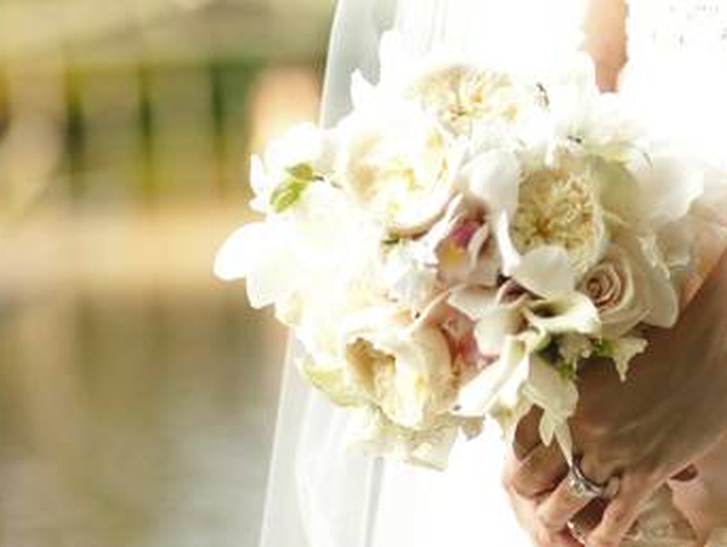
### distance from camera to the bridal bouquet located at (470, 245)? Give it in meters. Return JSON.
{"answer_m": 1.710}

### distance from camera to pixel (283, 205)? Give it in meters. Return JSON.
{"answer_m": 1.767}

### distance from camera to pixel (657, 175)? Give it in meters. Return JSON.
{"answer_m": 1.775}

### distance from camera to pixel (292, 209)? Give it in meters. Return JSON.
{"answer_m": 1.767}

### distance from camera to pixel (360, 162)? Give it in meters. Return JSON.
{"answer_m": 1.739}

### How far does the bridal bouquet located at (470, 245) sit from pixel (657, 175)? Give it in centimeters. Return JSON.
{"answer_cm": 11.0}

